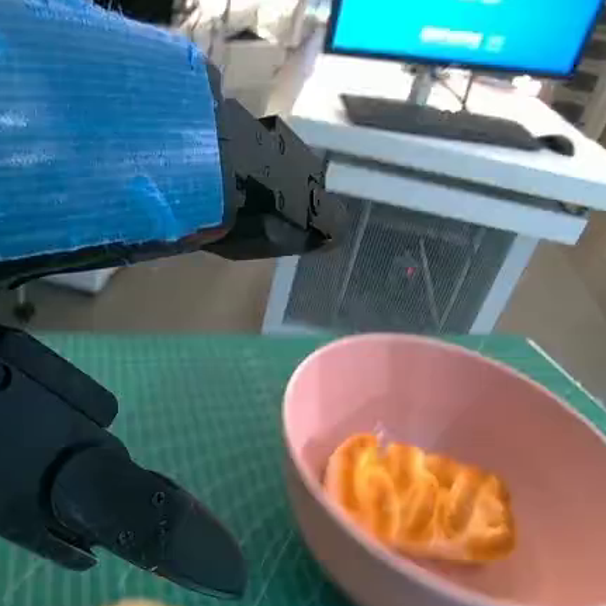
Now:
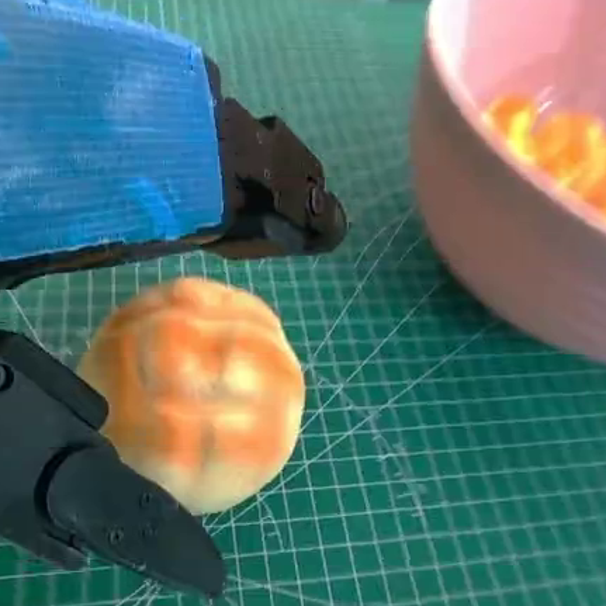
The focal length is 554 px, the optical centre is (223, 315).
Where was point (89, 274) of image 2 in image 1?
[47, 599]
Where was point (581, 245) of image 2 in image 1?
[387, 573]
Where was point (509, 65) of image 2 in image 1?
[352, 407]
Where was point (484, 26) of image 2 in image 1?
[328, 389]
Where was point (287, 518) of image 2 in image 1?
out of view
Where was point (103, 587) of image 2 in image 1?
out of view
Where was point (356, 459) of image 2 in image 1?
out of view
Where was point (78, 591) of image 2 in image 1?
out of view
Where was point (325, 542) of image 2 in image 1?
out of view
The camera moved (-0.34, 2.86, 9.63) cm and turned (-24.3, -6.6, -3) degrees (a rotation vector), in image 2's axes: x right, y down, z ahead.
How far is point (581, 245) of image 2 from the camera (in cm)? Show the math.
Match in image 1: (387, 573)
Lens distortion: small
With the camera's turn undone = (387, 573) rotated by (24.3, 6.6, 3) degrees = (432, 335)
Disparity in x = 432 − 581 = -149 px
Pixels from centre = 432 − 223 = 209 px
Depth = (focal length × move right − pixels from centre × move ahead) ÷ disparity = (554 × (-0.34) − 209 × 9.63) ÷ (-149) = (-188.36 − 2012.67) ÷ (-149) = -2201.03 ÷ (-149) = 14.8 cm
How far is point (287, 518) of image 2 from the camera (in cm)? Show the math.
Match in image 1: out of view, so can't triangulate
Depth ≈ 18.5 cm
